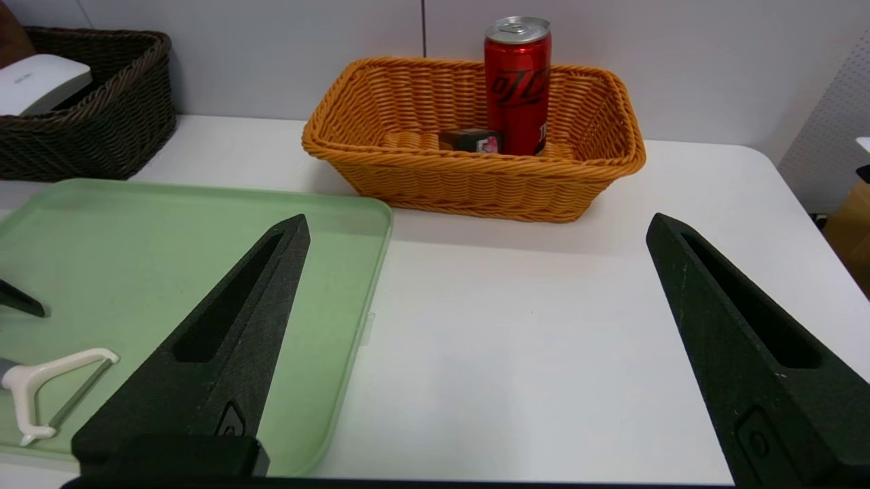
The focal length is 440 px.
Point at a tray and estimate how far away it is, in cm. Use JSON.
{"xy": [119, 248], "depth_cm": 40.9}
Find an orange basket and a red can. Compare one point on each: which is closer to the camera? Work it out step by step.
Orange basket: pixel (397, 99), depth ≈ 51.3 cm
Red can: pixel (518, 43), depth ≈ 34.7 cm
Compare the depths: 34.7 < 51.3
Closer to the camera: red can
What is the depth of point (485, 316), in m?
0.35
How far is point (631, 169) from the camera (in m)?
0.34
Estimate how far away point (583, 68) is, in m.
0.47
